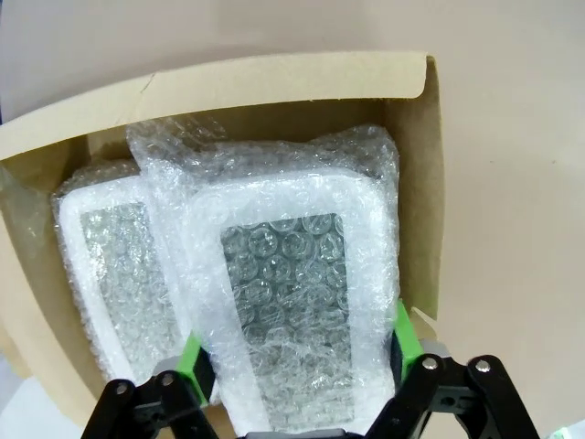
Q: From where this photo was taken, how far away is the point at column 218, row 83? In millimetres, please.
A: approximately 87 mm
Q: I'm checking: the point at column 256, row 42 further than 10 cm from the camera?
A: yes
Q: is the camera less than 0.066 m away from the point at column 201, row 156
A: no
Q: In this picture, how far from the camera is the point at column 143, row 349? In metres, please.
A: approximately 0.165 m
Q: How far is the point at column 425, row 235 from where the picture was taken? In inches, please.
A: approximately 5.0 in
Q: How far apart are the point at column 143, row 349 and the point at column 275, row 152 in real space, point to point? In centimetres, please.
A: approximately 13.5 cm
